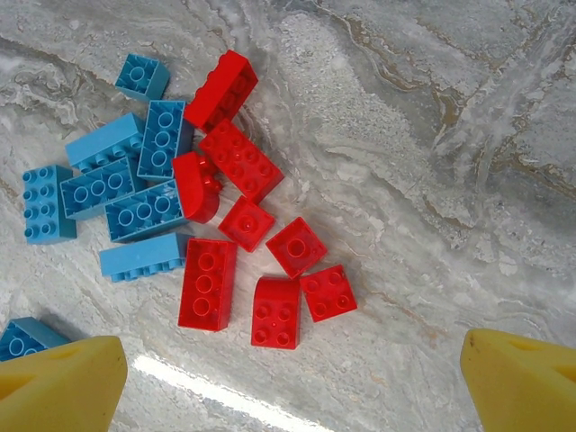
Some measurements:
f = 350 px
**Question:** Turn the picture a full 360 degrees. Is the reds now to the right or left of the blues?
**Answer:** Right

**Question:** If a text caption were centered exactly between the reds and the blues, on which side of the caption would the reds be: left or right?
**Answer:** Right

